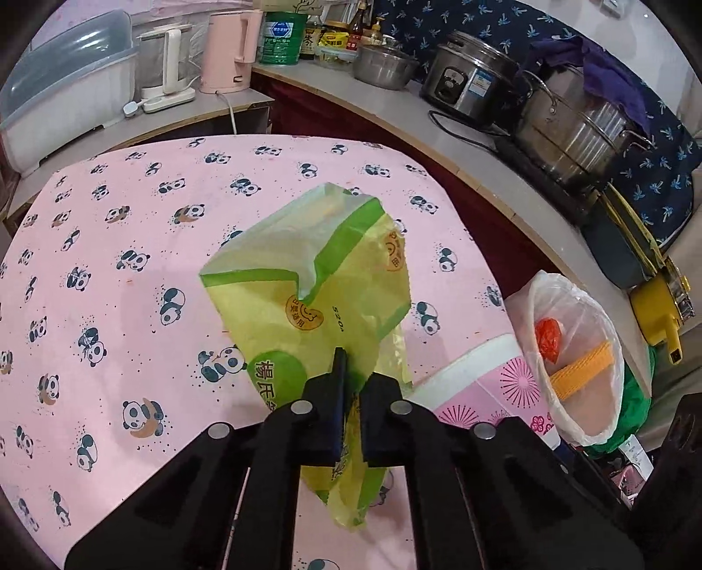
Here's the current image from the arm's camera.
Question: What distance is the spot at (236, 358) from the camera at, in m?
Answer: About 0.173 m.

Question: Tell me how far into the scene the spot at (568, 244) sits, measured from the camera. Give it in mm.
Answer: The depth is 373 mm.

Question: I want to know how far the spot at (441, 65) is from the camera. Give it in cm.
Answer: Estimated at 52.2 cm.

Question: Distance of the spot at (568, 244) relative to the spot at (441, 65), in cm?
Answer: The distance is about 56.1 cm.

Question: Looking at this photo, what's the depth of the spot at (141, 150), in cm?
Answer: It's roughly 28.4 cm from the lens.

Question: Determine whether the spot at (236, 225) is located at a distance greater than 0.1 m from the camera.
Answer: Yep.

